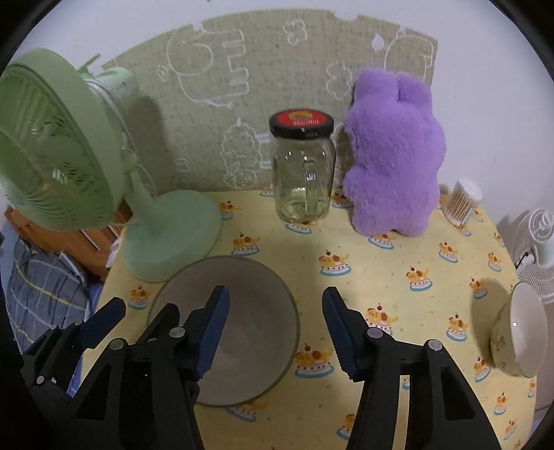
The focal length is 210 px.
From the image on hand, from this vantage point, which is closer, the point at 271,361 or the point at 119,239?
the point at 271,361

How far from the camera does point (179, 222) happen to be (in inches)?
11.20

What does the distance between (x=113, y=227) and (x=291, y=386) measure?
0.48 meters

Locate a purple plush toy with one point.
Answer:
(391, 166)

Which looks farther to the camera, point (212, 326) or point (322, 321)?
point (322, 321)

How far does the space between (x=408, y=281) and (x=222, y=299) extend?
0.22m

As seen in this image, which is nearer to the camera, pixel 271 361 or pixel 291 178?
pixel 271 361

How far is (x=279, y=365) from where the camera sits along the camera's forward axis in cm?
12.8

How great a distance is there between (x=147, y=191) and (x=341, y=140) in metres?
0.28

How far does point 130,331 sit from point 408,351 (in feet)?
0.93

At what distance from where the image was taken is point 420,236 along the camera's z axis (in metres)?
0.26

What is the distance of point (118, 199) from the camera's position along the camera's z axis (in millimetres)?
142

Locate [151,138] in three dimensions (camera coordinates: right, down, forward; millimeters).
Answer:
(-203, -161, 278)

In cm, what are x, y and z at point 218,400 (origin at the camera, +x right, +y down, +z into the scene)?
(-3.9, 11.3, 11.2)

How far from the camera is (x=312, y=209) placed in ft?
0.89

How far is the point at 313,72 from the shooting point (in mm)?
208

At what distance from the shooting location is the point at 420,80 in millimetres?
177

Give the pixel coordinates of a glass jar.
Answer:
[305,183]

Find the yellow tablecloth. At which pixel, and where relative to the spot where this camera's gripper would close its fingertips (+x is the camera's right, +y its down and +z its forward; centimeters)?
[398,277], offset (15.0, 1.3, 9.9)

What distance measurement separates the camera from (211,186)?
1.180ft

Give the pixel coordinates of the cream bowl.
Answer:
(519,332)
